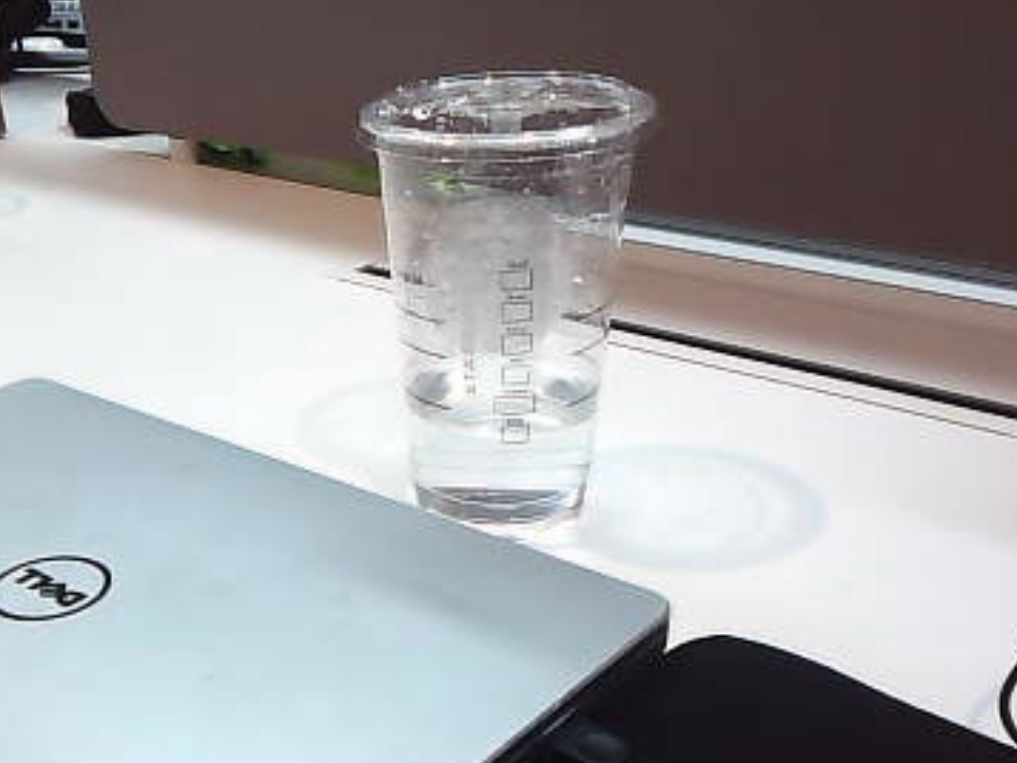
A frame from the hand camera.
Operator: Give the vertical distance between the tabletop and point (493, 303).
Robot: It's 90mm up.
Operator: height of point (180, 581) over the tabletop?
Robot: It's 21mm up.
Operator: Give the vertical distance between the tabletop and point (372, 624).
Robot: Its height is 21mm.
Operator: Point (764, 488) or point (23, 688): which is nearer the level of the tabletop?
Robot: It's point (764, 488).
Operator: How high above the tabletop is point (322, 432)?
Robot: Its height is 0mm.
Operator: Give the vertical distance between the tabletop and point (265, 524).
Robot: It's 22mm up.
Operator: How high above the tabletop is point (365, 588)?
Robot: It's 21mm up.
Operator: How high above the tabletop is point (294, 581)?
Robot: It's 21mm up.
